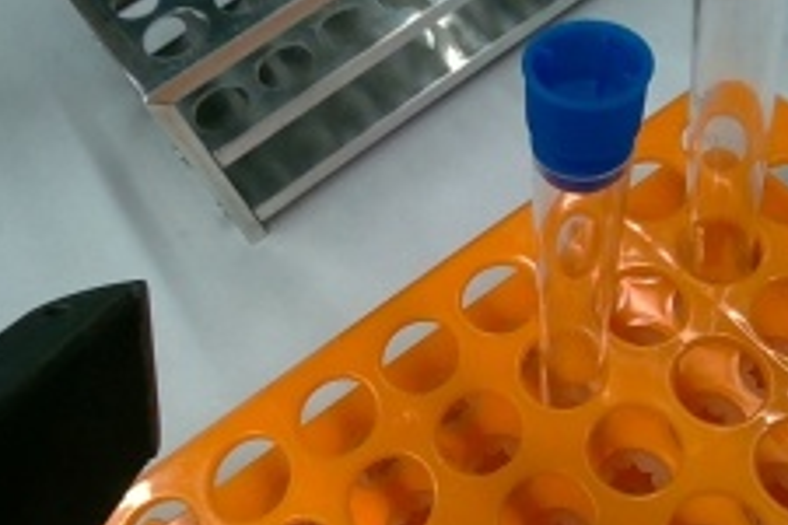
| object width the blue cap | 1.4 cm |
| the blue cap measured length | 2.2 cm |
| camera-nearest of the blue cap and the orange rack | the blue cap |
